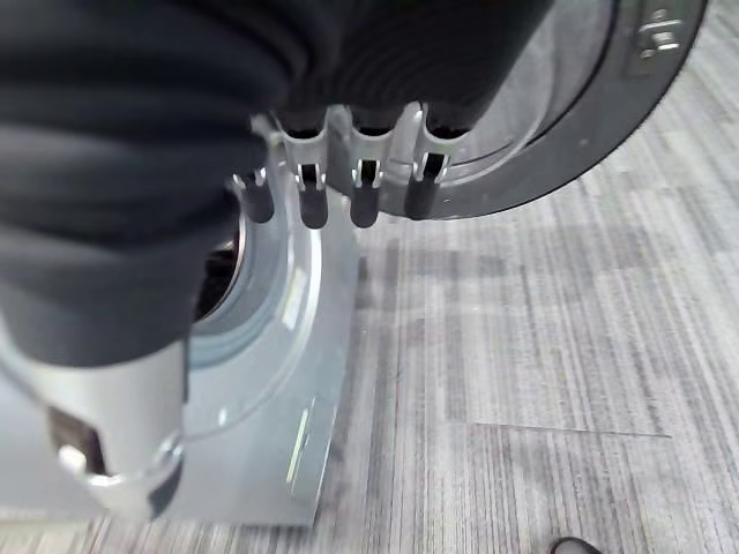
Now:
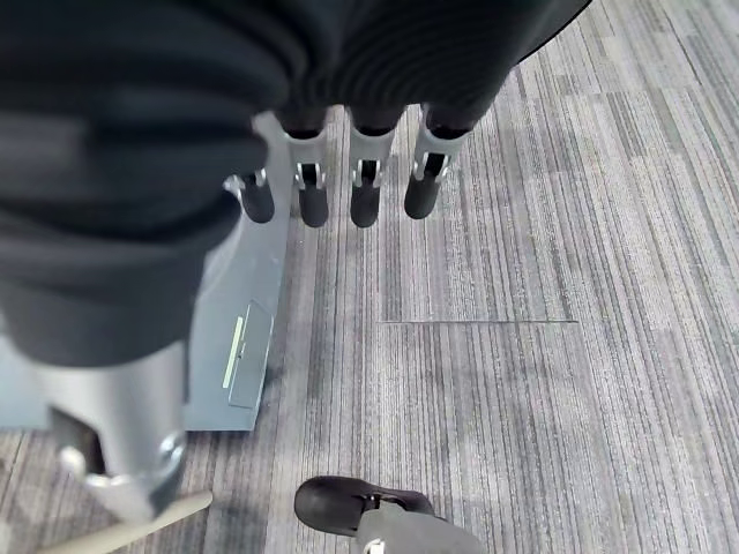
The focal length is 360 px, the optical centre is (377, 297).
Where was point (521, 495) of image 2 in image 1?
out of view
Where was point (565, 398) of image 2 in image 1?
on the gripper
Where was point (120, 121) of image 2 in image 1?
[44, 215]
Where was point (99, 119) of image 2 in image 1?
[20, 212]
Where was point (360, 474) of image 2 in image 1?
out of view
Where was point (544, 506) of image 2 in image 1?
out of view
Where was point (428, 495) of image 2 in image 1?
out of view
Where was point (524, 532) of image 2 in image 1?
out of view
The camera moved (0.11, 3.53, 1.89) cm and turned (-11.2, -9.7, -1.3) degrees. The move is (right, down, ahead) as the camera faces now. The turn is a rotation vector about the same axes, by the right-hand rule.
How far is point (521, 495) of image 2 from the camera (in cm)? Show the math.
In image 1: out of view, so can't triangulate
Depth by eye ≈ 51.9 cm
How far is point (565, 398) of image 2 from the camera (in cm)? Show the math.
In image 1: it moves with the camera, so can't triangulate
Depth by eye ≈ 8.1 cm
